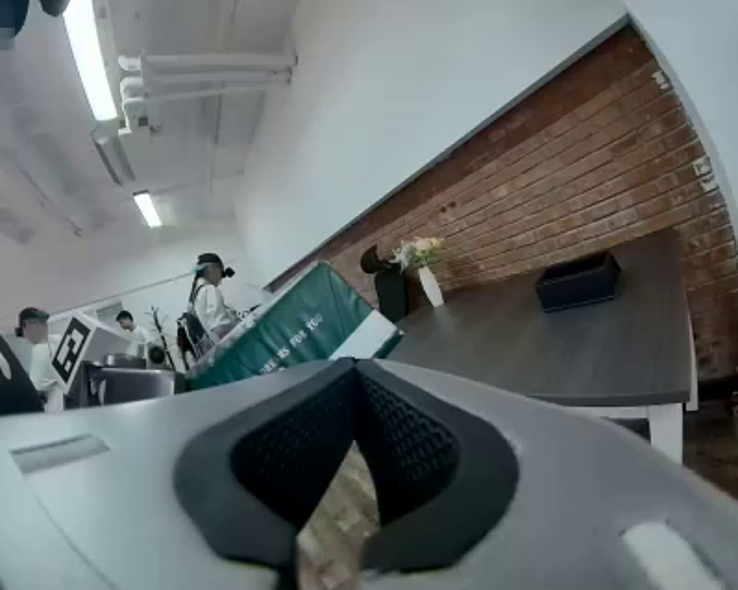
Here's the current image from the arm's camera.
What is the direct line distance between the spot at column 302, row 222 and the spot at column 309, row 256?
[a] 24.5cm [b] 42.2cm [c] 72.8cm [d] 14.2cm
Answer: b
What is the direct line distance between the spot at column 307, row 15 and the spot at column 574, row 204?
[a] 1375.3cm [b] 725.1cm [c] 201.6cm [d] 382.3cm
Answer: c
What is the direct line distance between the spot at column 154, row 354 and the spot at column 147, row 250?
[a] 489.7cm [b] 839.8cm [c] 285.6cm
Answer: a
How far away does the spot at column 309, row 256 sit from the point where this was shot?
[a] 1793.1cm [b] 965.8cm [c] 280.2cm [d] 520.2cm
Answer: c
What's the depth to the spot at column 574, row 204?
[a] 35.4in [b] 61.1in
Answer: a
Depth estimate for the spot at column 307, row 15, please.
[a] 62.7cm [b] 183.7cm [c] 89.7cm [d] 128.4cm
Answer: d
